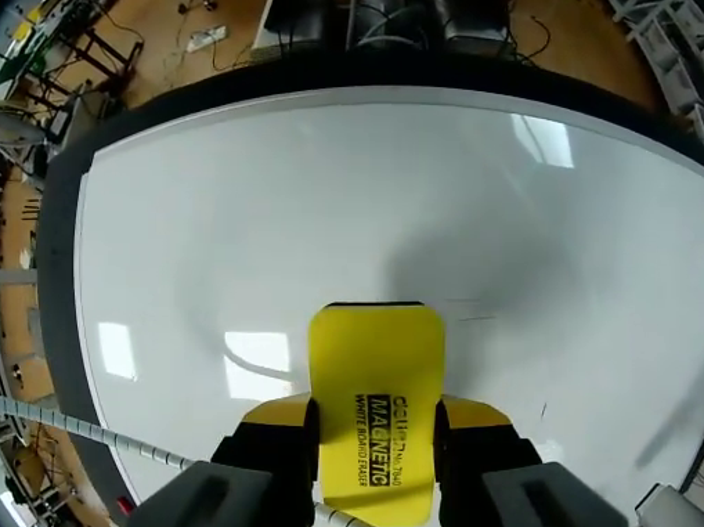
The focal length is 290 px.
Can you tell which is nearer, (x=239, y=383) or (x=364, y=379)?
(x=364, y=379)

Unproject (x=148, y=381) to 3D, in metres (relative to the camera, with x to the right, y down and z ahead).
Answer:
(-0.184, 0.101, 0.198)

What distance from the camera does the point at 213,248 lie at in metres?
0.193

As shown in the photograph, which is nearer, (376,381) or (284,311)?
(376,381)

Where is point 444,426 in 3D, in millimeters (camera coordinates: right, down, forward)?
(28, 51, 77)

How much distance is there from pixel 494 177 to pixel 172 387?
11.68 inches

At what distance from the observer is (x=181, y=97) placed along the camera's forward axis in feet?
0.674

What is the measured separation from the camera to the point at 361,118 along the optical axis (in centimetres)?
18.4

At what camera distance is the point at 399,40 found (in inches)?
26.58

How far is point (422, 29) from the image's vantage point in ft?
2.314

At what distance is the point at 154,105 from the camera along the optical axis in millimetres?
210

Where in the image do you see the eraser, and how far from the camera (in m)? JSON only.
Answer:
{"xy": [375, 390], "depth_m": 0.089}

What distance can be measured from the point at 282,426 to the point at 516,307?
163 millimetres

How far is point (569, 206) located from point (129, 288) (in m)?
0.362

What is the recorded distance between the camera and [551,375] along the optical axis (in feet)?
0.547

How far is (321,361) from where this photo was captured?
0.302 ft

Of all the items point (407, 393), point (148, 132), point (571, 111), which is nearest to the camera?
point (407, 393)

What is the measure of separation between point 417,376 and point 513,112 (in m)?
0.199
